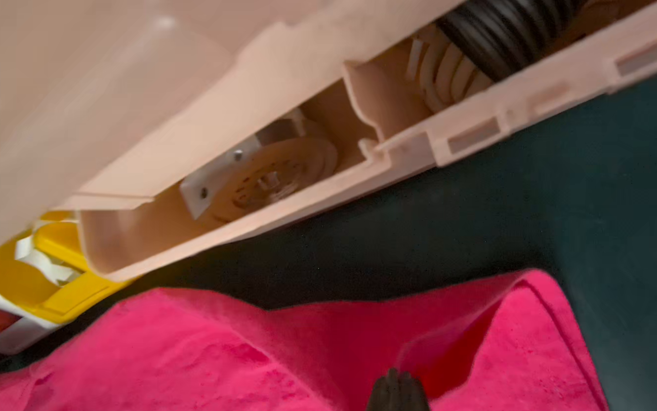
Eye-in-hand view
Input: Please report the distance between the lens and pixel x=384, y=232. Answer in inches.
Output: 8.8 inches
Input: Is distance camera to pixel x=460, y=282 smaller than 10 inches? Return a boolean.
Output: True
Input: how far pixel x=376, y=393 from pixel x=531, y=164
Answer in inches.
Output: 5.9 inches
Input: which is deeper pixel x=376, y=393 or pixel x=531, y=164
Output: Pixel x=531, y=164
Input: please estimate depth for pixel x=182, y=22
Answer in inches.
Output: 3.4 inches
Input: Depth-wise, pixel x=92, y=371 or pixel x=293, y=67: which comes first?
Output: Pixel x=293, y=67
